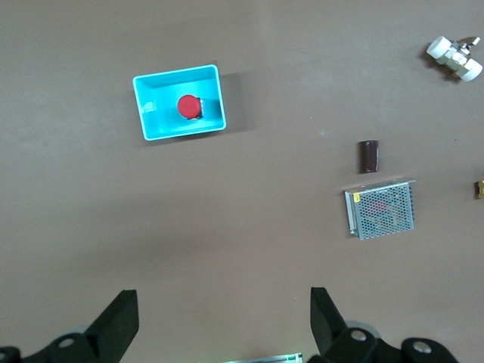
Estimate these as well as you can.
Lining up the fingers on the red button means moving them 8.3 centimeters left and 16.9 centimeters up.
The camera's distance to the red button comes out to 49.6 centimeters.
